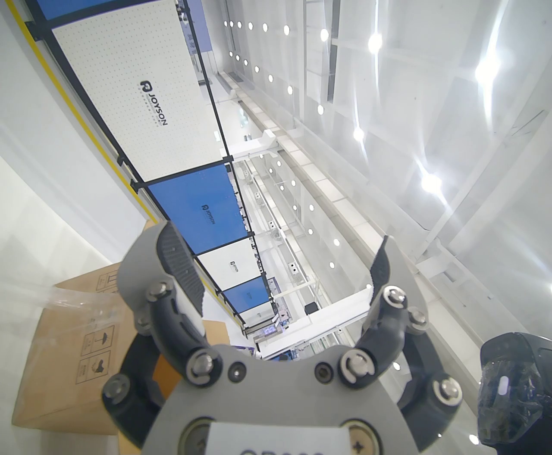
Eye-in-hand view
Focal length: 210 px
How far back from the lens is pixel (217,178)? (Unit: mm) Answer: Somewhere near 2633 mm.
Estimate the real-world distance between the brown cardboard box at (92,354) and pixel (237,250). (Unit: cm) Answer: The distance is about 350.2 cm.
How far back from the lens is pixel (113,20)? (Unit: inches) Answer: It's about 55.6 in away.
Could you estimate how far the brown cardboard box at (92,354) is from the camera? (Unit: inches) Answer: It's about 10.7 in away.
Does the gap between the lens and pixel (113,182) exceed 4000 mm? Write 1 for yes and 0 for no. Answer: 0
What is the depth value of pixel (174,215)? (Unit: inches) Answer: About 108.9 in from the camera.
